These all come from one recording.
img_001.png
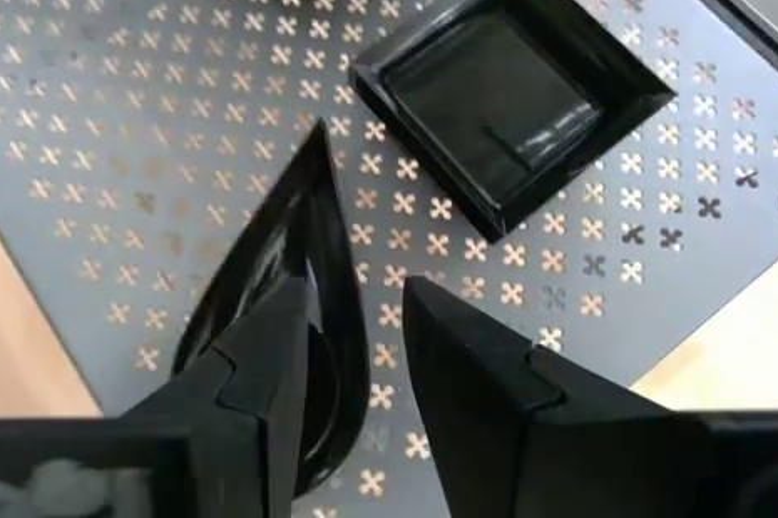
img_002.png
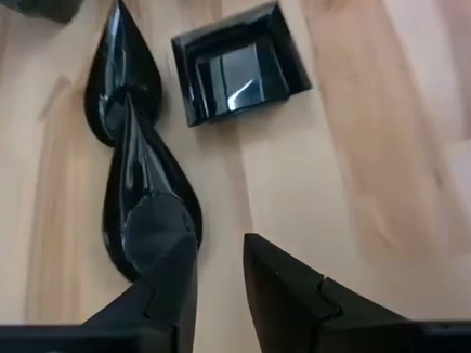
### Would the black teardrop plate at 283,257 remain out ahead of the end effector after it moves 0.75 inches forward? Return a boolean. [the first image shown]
true

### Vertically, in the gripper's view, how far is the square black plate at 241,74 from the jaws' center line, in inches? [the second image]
up by 1.9 inches

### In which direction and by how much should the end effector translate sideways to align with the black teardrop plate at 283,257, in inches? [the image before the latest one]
left by 0.8 inches

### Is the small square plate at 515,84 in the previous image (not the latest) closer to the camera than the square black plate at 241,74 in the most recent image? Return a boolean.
true

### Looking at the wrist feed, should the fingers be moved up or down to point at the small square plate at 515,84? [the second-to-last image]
up

